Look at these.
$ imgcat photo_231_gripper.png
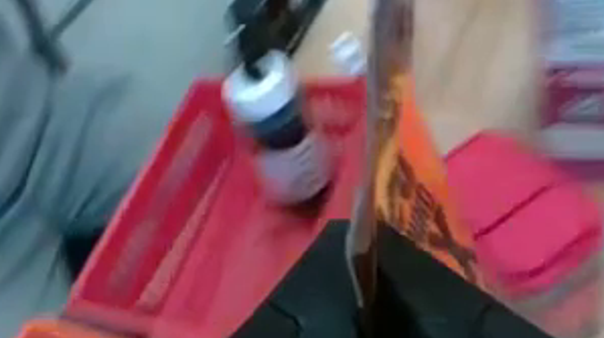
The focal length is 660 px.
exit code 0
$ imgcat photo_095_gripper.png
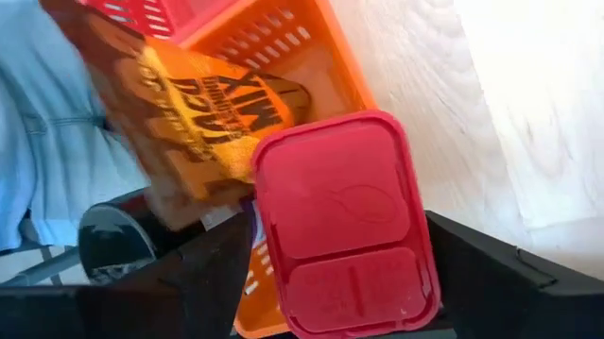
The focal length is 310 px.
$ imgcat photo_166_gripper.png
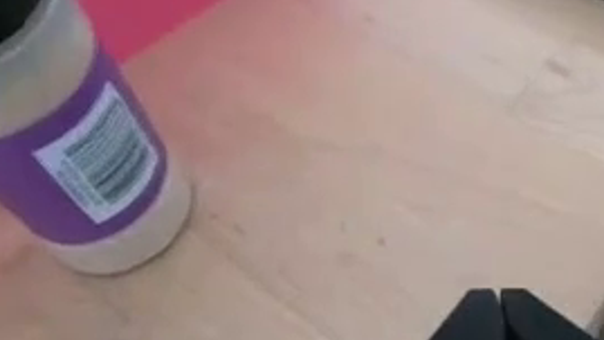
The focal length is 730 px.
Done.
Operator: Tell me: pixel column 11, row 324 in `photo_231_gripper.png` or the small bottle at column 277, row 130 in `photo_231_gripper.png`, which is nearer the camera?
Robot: the small bottle at column 277, row 130 in `photo_231_gripper.png`
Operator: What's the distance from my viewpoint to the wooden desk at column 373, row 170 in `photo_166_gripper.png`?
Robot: 23.5 centimetres
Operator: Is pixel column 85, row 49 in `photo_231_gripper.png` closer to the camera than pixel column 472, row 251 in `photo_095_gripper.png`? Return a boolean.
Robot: false
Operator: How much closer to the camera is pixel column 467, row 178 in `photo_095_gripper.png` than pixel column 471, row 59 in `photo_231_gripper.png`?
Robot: 23.6 centimetres
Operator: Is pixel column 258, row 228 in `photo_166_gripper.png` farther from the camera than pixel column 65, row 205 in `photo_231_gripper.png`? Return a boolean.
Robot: false
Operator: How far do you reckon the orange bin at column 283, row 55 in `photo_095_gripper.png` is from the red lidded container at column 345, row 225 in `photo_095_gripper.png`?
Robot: 13.8 centimetres
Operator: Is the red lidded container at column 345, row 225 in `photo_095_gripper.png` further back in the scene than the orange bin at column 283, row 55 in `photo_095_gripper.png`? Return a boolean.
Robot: false
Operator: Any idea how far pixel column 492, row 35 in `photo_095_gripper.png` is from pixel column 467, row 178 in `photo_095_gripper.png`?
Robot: 7.7 centimetres
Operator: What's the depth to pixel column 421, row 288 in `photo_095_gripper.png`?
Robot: 7.7 centimetres
